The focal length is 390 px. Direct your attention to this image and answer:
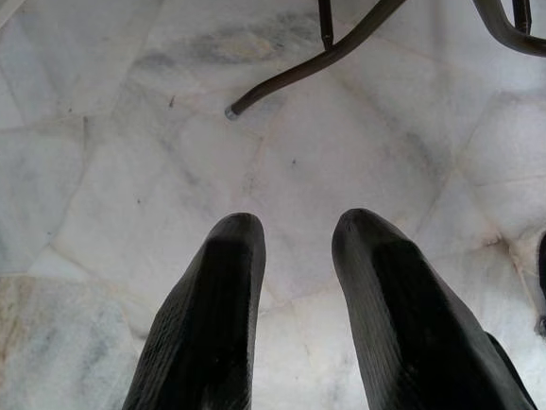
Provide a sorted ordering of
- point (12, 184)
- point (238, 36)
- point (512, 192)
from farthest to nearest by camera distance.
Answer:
point (12, 184)
point (238, 36)
point (512, 192)

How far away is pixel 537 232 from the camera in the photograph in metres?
0.61

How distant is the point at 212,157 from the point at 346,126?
26.1 centimetres

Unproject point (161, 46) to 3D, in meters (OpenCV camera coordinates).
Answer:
(-0.234, -0.330, 0.794)

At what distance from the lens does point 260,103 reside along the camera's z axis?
0.72 meters

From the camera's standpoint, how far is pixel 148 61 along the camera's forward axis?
31.43 inches

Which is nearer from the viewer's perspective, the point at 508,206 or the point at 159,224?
the point at 508,206

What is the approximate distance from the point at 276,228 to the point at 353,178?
0.17 m

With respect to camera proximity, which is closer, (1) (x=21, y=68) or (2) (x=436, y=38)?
(2) (x=436, y=38)

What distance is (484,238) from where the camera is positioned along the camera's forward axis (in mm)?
625

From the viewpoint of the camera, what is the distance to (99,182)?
0.81 m

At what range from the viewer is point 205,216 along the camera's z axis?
745mm

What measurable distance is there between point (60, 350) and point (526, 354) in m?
0.89

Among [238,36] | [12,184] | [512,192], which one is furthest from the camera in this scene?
[12,184]

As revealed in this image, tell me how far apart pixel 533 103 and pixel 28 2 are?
1.06 m

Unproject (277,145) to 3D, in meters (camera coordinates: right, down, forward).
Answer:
(0.008, -0.110, 0.714)

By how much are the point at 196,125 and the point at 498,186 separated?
551 millimetres

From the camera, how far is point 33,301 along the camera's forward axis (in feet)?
2.77

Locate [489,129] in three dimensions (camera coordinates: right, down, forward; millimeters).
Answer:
(361, -125, 634)

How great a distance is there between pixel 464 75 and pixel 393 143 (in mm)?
163

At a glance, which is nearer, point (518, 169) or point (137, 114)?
point (518, 169)

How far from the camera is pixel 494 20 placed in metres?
0.39

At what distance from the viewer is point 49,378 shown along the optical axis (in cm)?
83.0
